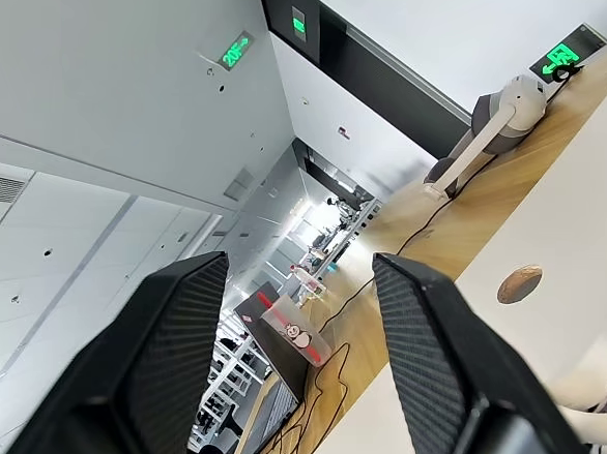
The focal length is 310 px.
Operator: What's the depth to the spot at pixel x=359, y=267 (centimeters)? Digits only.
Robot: 110.7
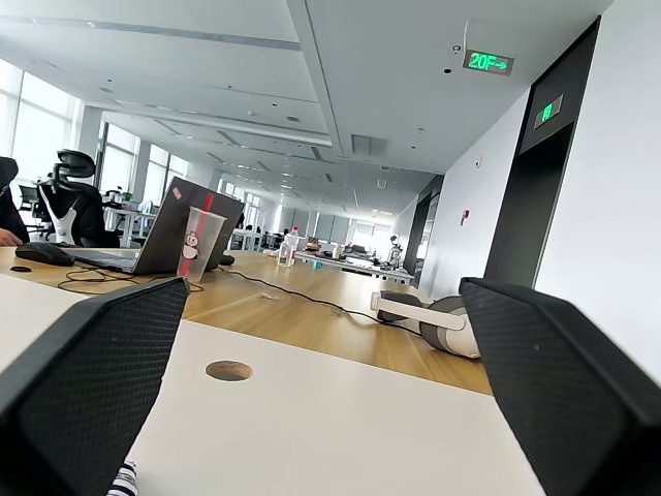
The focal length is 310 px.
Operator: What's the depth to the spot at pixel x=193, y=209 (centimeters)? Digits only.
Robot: 69.9
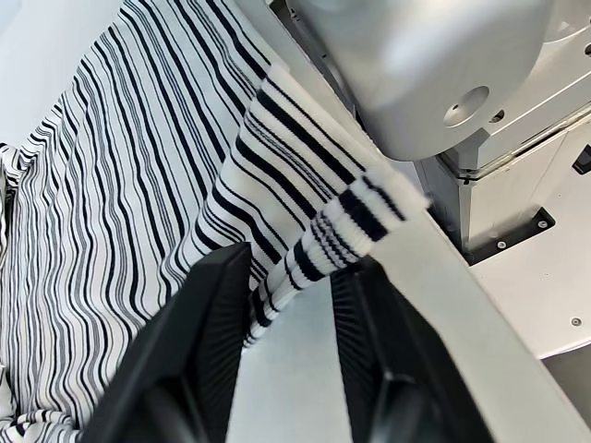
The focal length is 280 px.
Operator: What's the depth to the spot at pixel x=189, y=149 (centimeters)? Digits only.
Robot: 13.8
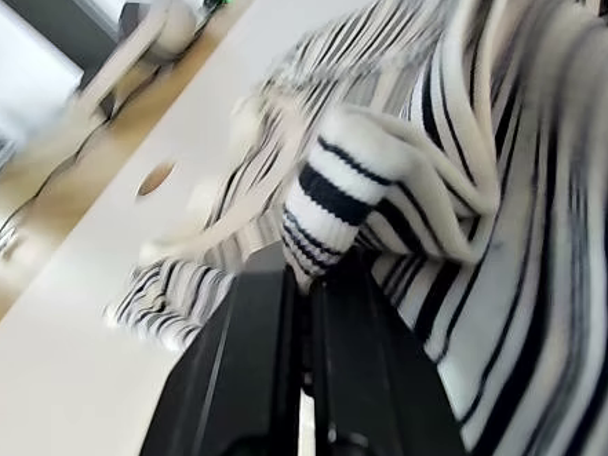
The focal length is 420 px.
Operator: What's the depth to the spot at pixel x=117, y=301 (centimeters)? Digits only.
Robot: 25.8
